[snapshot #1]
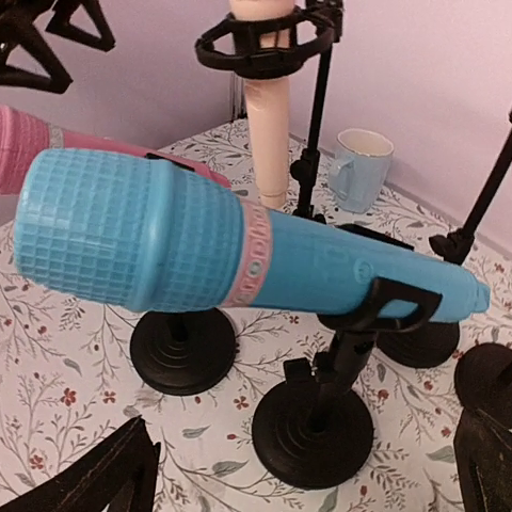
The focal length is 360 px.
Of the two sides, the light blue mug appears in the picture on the right.
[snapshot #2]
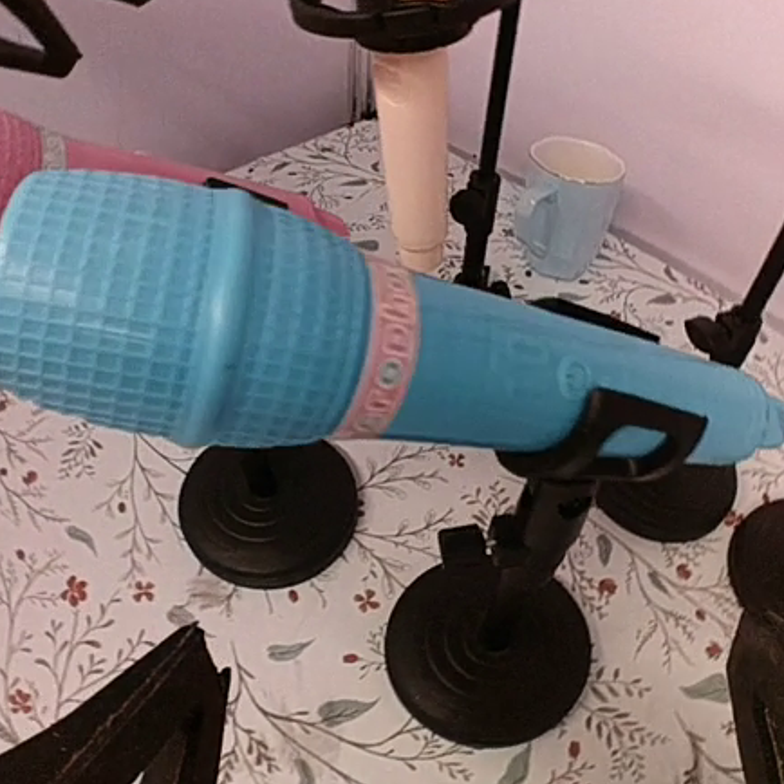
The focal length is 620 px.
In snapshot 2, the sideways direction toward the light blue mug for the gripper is right.
